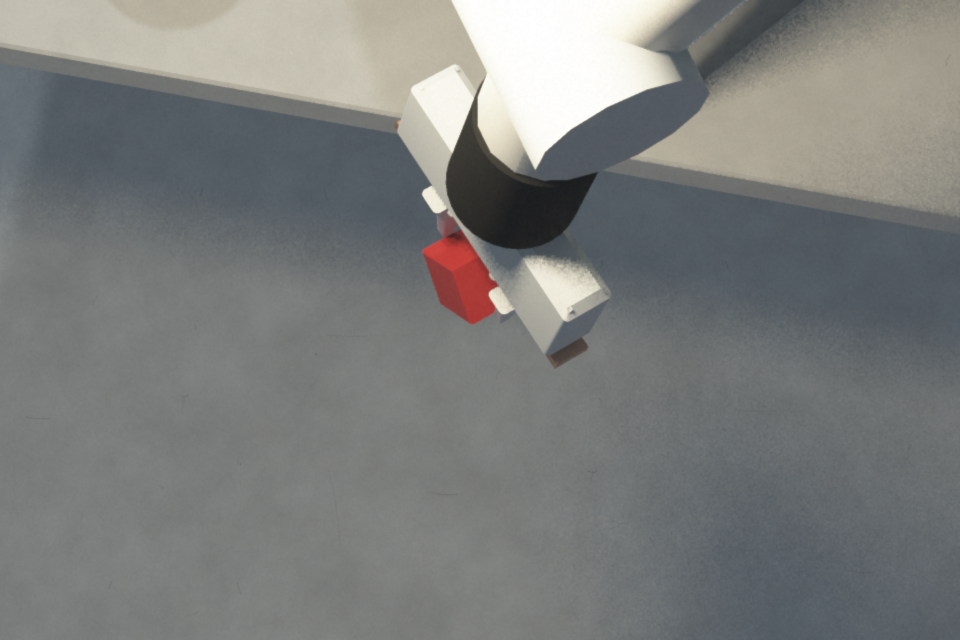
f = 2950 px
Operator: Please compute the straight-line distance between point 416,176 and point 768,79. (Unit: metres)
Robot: 0.73
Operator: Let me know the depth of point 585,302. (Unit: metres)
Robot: 1.24
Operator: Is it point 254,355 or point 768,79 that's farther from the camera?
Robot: point 254,355
